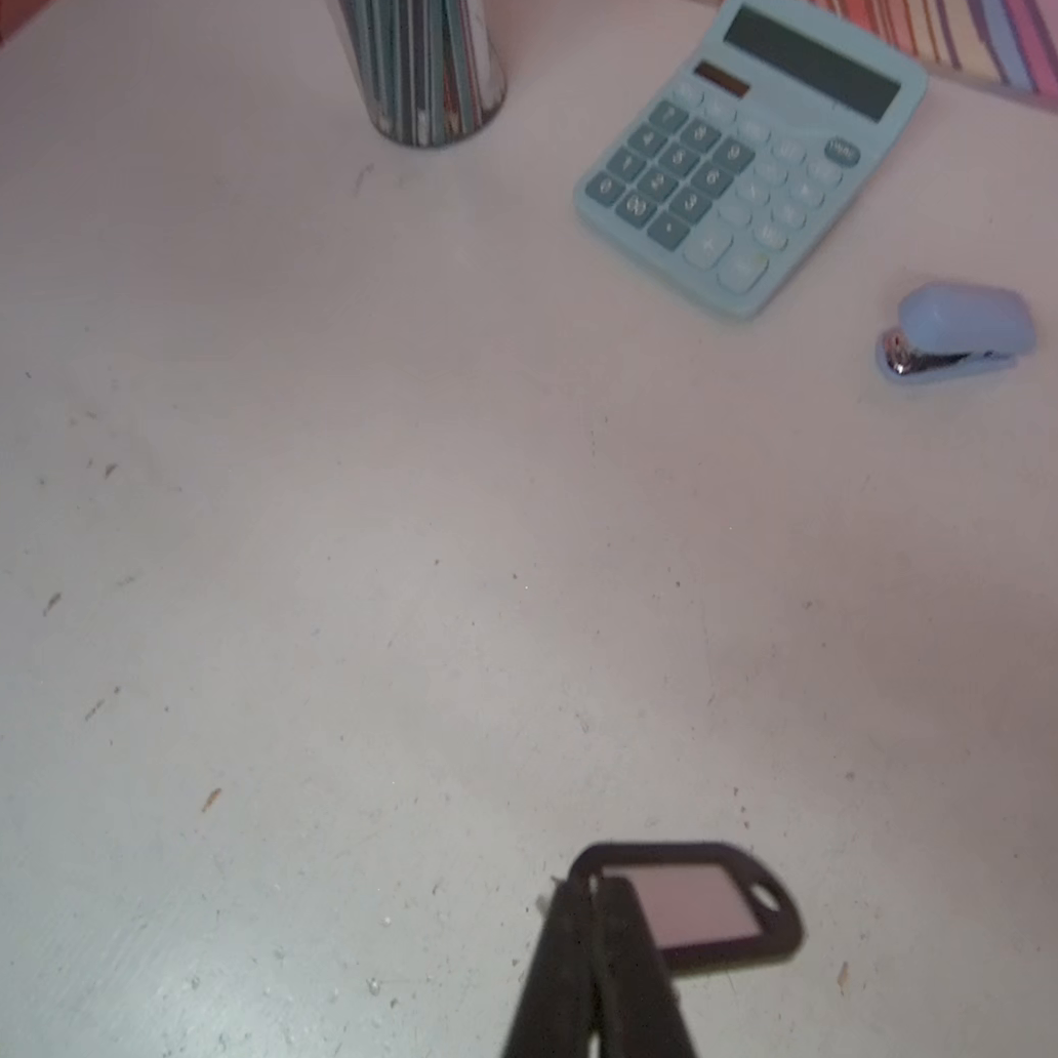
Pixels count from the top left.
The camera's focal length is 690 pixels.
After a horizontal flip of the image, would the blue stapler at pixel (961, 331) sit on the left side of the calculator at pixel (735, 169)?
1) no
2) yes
2
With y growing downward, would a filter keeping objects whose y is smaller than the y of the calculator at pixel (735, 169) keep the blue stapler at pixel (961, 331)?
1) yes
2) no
2
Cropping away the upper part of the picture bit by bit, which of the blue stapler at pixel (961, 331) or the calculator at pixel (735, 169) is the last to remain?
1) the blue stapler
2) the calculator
1
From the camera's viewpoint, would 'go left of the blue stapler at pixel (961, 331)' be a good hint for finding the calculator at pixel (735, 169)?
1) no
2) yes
2
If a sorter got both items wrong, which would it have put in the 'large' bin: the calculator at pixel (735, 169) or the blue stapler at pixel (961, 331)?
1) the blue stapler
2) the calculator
1
